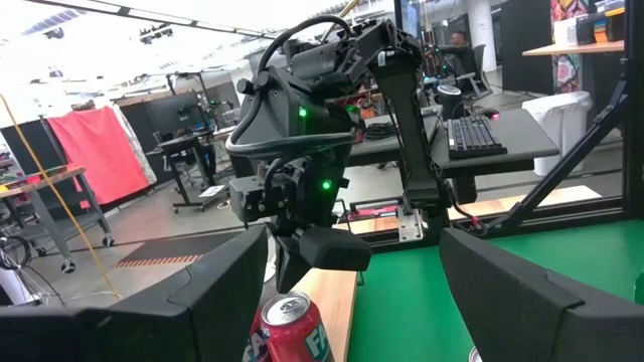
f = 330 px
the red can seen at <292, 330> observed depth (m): 0.3
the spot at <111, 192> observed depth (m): 5.0
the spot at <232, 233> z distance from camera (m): 3.2
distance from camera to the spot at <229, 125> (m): 5.1
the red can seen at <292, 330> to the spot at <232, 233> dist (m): 3.1
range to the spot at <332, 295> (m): 0.6
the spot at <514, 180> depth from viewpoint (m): 2.6
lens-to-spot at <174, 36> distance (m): 5.0
